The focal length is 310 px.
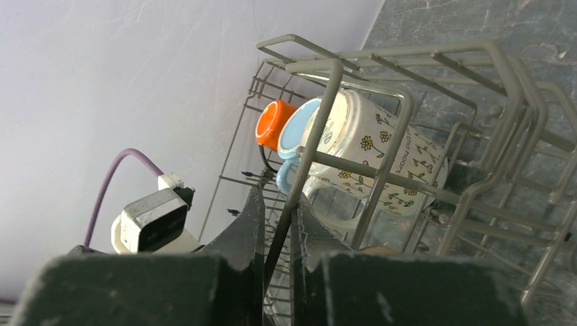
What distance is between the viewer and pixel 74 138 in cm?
53.8

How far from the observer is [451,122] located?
34.1 cm

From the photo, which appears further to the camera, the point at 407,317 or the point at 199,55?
the point at 199,55

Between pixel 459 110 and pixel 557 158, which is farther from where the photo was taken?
pixel 459 110

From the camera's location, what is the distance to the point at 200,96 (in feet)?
1.862

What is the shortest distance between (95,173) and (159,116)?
0.556 ft

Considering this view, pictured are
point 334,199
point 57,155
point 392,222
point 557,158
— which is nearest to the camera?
point 557,158

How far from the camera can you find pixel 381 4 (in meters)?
0.514

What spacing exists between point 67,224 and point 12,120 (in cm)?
22.6

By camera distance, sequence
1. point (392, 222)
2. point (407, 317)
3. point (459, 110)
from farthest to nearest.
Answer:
point (392, 222)
point (459, 110)
point (407, 317)

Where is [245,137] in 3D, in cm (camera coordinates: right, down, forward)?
(-8.7, -5.1, 63.2)

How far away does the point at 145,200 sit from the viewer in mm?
223

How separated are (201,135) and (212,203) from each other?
0.536ft

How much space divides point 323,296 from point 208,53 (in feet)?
1.846

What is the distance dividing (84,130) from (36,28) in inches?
6.64

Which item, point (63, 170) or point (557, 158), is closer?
point (557, 158)

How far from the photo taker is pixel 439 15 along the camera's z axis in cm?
39.2

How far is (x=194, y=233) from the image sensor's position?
70.7 cm

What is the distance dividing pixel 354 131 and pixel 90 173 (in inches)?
21.52

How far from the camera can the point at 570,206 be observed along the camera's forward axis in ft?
0.754

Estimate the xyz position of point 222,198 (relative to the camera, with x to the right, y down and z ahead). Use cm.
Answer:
(-14.5, 7.8, 68.4)

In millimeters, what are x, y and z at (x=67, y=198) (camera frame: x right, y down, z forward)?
(-426, 68, 585)

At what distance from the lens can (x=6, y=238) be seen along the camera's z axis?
585mm
